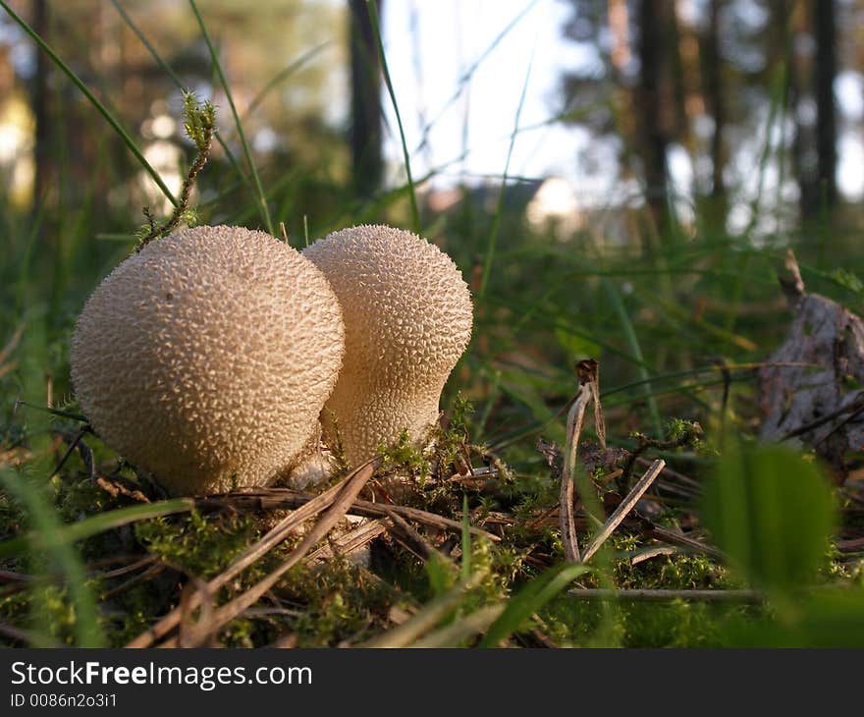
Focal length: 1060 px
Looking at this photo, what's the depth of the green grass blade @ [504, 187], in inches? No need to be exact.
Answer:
9 inches
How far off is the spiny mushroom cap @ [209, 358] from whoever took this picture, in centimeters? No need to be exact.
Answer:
14 centimeters
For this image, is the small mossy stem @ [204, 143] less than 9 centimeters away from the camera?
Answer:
No
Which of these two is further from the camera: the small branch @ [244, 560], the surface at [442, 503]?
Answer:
The surface at [442, 503]
